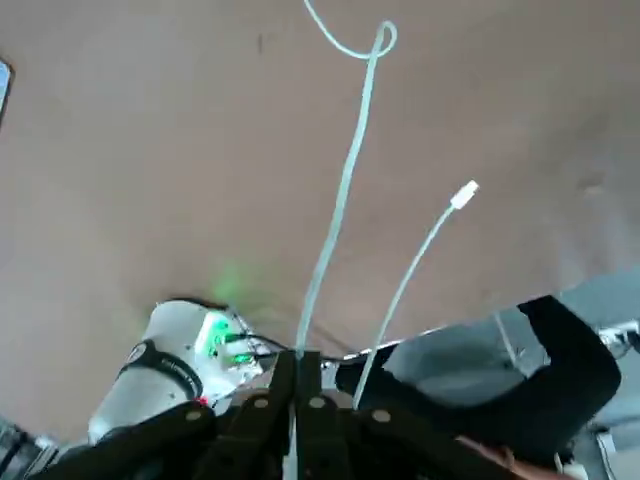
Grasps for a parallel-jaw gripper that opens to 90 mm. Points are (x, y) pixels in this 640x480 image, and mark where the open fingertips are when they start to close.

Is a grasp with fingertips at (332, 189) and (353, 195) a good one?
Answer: Yes

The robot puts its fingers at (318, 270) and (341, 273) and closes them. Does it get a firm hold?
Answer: No

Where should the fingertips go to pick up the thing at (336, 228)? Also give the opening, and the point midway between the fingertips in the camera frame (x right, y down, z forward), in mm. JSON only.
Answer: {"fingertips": [[333, 182], [356, 184]], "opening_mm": 31, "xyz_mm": [32, -86, 538]}

